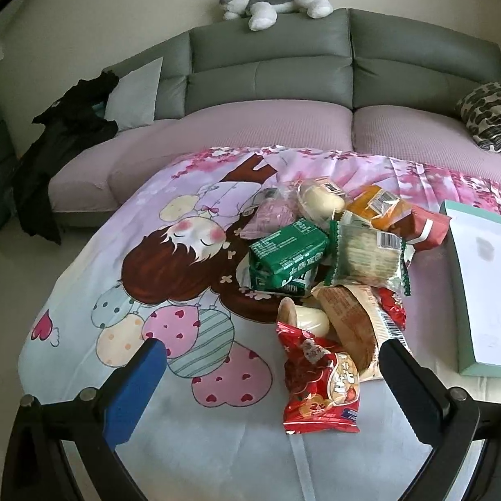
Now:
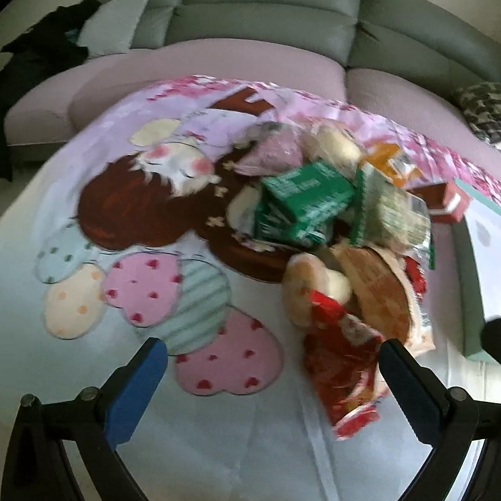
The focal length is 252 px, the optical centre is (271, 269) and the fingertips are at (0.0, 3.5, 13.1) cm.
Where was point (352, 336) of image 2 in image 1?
[309, 356]
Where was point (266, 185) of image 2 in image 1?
[251, 248]
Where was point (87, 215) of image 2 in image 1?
[129, 278]
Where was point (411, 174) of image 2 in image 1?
[396, 209]
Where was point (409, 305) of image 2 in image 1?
[375, 329]
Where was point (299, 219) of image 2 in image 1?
[275, 272]
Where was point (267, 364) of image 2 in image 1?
[259, 384]
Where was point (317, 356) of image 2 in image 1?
[297, 376]
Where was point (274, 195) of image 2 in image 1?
[257, 255]
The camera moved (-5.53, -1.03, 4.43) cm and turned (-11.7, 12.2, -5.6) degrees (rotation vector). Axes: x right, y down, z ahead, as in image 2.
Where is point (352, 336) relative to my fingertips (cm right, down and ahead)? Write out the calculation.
Match in image 1: (309, 356)
Lens distortion: small
Corrected for the turn = (309, 356) rotated by (11.7, -12.2, 5.6) degrees = (249, 302)
Shift in x = 249 - 352 = -103 px
Pixels from centre = 249 - 271 = -22 px
Depth = (focal length · move right - pixels from centre · move ahead) / shift = (252 · (-5.53) - (-22) · 4.43) / (-103) = (-1393.56 - (-97.46)) / (-103) = -1296.1 / (-103) = 12.6 cm
Right of the camera ≈ 4.3 cm
Down from the camera ≈ 3.6 cm
Offset = (right, down, depth) - fingertips = (4.3, 3.6, 12.6) - (0.0, 3.5, 13.1) = (4.3, 0.1, -0.5) cm
Would closing now pinch that exact spot? maybe
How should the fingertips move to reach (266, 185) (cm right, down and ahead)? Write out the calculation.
Match in image 1: (251, 248)
Lens distortion: small
Corrected for the turn = (251, 248) rotated by (11.7, -12.2, 5.6) degrees = (198, 188)
Shift in x = 198 - 266 = -68 px
Pixels from centre = 198 - 271 = -73 px
Depth = (focal length · move right - pixels from centre · move ahead) / shift = (252 · (-5.53) - (-73) · 4.43) / (-68) = (-1393.56 - (-323.39)) / (-68) = -1070.17 / (-68) = 15.7 cm
Right of the camera ≈ -0.3 cm
Down from the camera ≈ -5.4 cm
Offset = (right, down, depth) - fingertips = (-0.3, -5.4, 15.7) - (0.0, 3.5, 13.1) = (-0.3, -8.9, 2.6) cm
Would closing now pinch that exact spot? no
